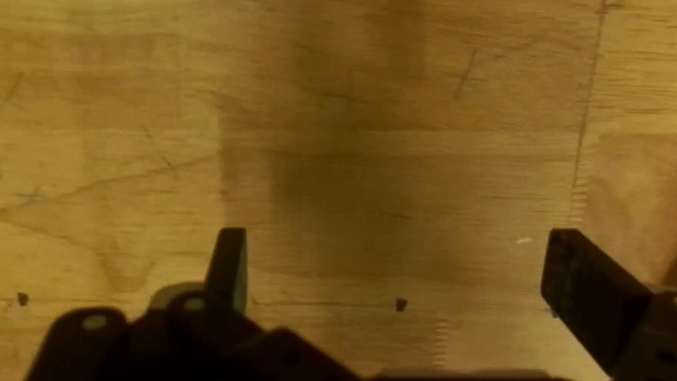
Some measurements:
nearest pick (the point at column 384, row 206, the point at column 120, row 321) ... point at column 120, row 321
the point at column 116, row 196 depth from viewpoint (m) ... 0.22
point-to-point distance the point at column 81, row 161–the point at column 235, row 250 (m) ... 0.11
camera depth of the point at column 510, row 235 (m) ... 0.23
range offset the point at column 81, row 161 behind the point at column 235, row 250 (m) ... 0.07
depth at the point at column 247, row 9 (m) ... 0.20
